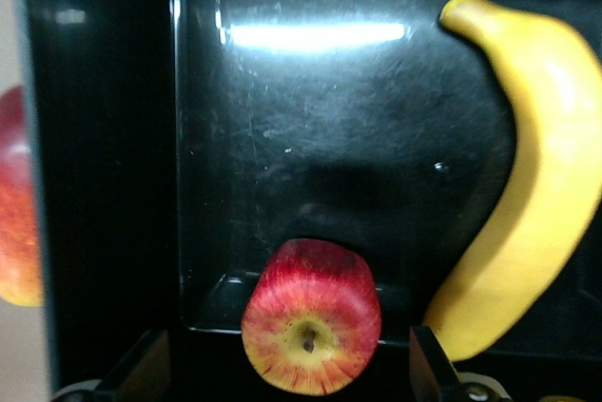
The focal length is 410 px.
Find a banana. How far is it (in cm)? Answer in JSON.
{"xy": [546, 168], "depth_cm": 19.1}
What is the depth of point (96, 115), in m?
0.162
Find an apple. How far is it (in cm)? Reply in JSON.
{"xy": [310, 317], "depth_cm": 18.3}
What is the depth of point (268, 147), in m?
0.232
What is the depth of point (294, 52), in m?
0.220
